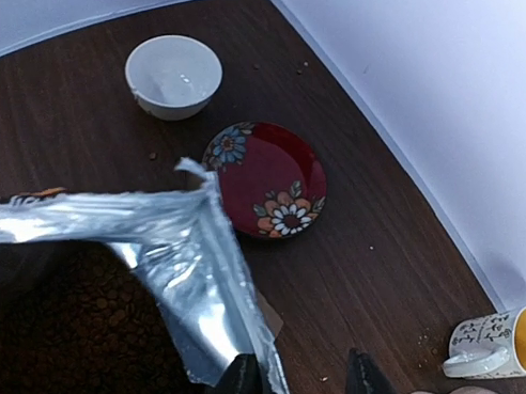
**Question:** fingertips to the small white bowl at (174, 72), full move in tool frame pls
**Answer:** 6.5 in left, 1.3 in up, 15.8 in forward

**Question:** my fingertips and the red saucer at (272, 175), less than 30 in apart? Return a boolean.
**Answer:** True

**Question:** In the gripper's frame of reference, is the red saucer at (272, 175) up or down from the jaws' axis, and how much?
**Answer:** 3.7 in down

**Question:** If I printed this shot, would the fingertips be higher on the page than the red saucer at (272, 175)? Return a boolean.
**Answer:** False

